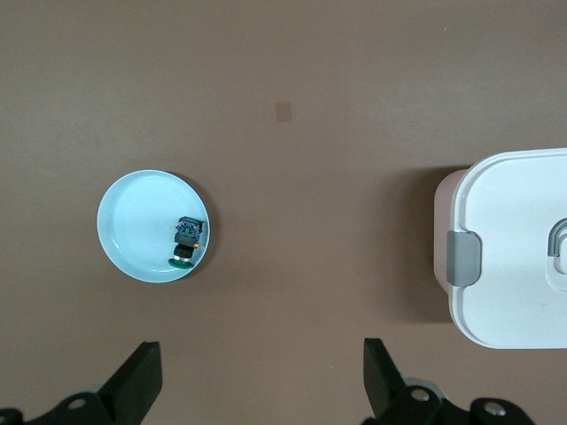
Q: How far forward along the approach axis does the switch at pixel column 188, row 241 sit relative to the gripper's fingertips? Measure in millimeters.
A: 373 mm.
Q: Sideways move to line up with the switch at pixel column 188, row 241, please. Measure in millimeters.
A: 144 mm left.
